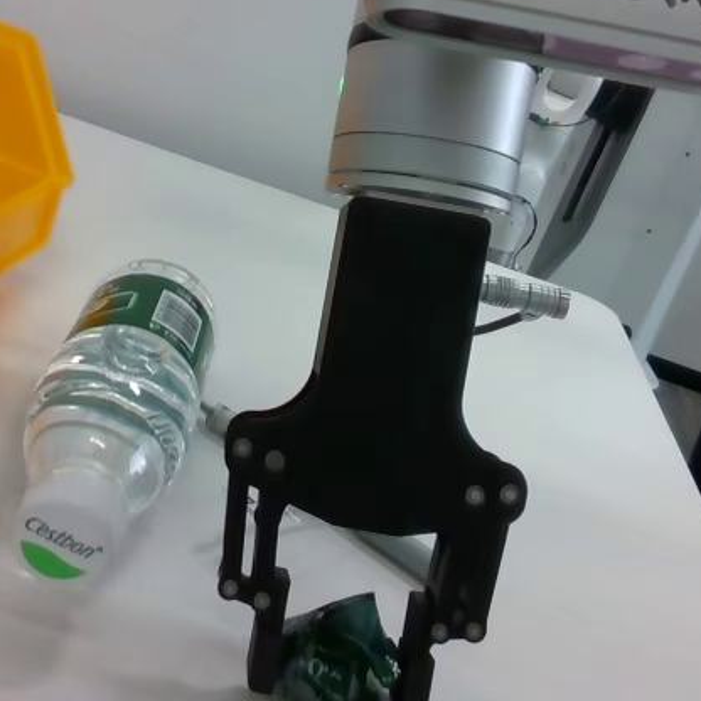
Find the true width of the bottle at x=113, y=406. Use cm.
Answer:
approximately 5.6 centimeters
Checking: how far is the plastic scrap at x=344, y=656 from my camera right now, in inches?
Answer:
approximately 12.2 inches
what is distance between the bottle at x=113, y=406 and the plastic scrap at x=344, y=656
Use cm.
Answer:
approximately 11.0 centimeters
